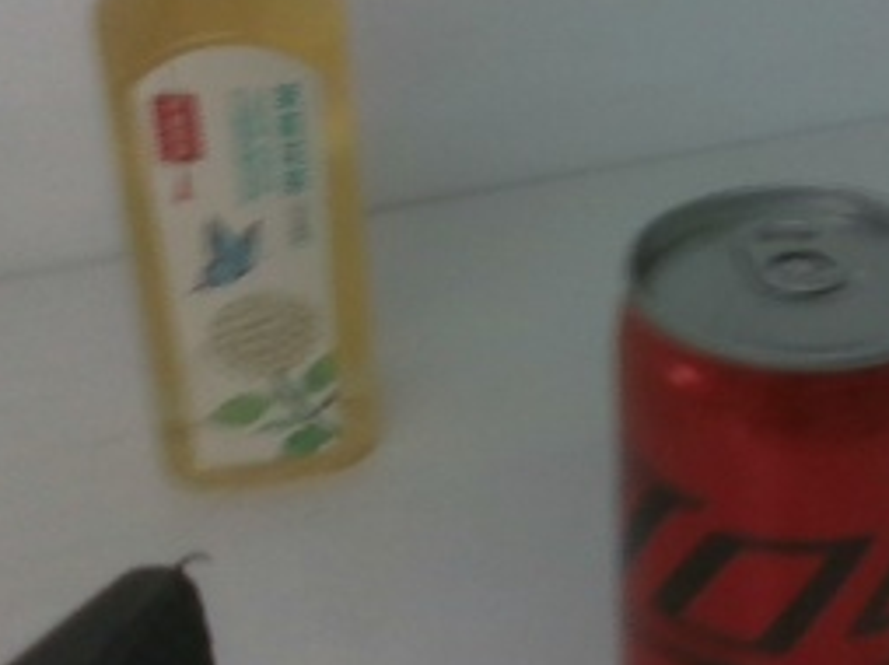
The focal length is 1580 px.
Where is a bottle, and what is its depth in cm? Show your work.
Pixel: (215, 5)
Edge pixels: (109, 94), (348, 64)
Size in the image = sqrt((348 - 109)^2 + (94 - 64)^2) = 241 px
Actual size: about 5.9 cm
Distance from the camera = focal length * actual size / size in the image = 1580 * 5.9 / 241 = 38.7 cm
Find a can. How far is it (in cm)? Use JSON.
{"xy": [799, 330], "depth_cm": 23.7}
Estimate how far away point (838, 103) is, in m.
0.663
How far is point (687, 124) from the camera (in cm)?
64.0
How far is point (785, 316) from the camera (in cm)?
24.0
